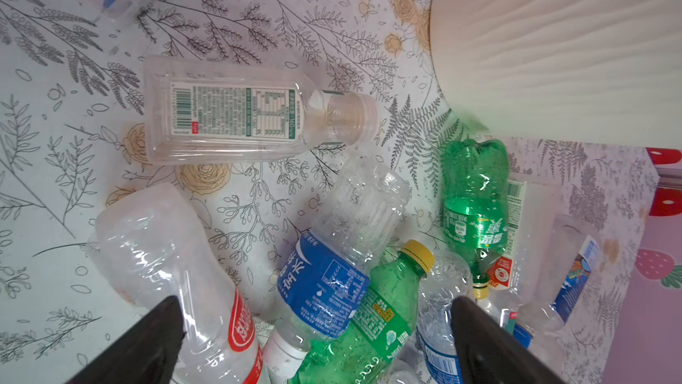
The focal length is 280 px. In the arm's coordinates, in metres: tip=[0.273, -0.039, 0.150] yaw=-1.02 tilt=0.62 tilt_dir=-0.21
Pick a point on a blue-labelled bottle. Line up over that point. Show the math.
Blue-labelled bottle: pixel (324, 279)
Where the gripper would land: (236, 216)
Error right in the image ≈ 0.049 m
Error up in the image ≈ -0.035 m
Image right, in the arm's axes = (cos(yaw), sin(yaw)) = (cos(-1.02), sin(-1.02)) = (0.523, -0.852)
Image up, in the arm's axes = (-sin(yaw), cos(yaw)) = (0.852, 0.523)
Move = error right × image right + error up × image up = 0.049 × (0.523, -0.852) + (-0.035) × (0.852, 0.523) = (-0.004, -0.060) m
Target = tip + move = (0.273, -0.039) + (-0.004, -0.060) = (0.269, -0.099) m
Distance to move = √((-0.004)² + (-0.060)²) = 0.060 m
Lined up before the move (within 0.02 m)? 0.060 ≥ 0.02, so no
